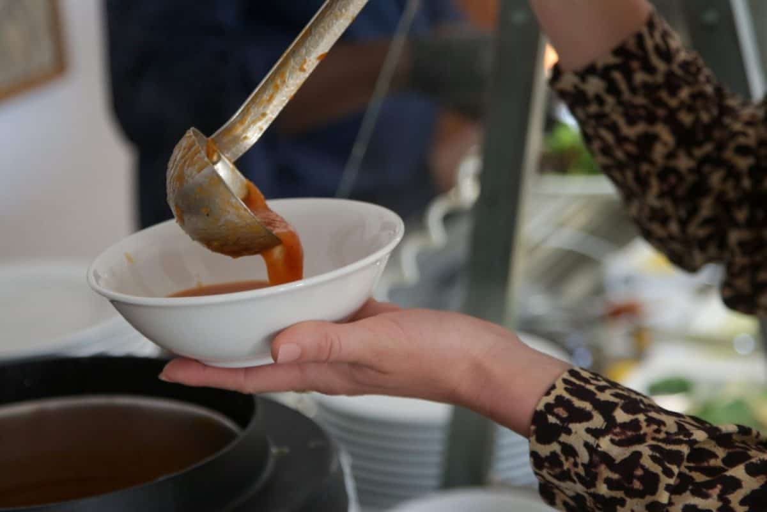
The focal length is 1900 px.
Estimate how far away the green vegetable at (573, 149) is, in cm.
177.7
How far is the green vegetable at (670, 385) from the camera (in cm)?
175.0
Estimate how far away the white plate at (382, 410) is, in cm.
150.8
